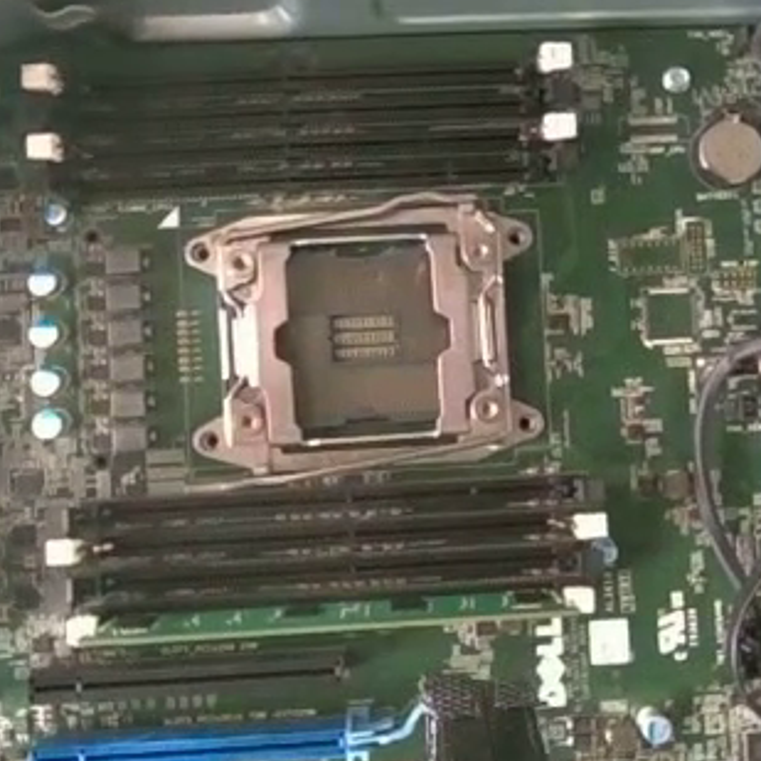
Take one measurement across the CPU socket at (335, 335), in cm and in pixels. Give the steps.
Actual size ≈ 8.4 cm
Endpoints: (223, 343), (506, 325)
Apparent size = sqrt((506 - 223)^2 + (343 - 325)^2) = 284 px
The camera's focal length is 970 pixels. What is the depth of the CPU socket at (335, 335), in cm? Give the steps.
Depth = focal length * actual size / apparent size = 970 * 8.4 / 284 = 28.7 cm
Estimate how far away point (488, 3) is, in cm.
28.0
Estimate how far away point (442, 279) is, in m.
0.288
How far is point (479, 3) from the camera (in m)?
0.280
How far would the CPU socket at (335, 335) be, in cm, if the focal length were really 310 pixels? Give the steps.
Depth = focal length * actual size / apparent size = 310 * 8.4 / 284 = 9.2 cm
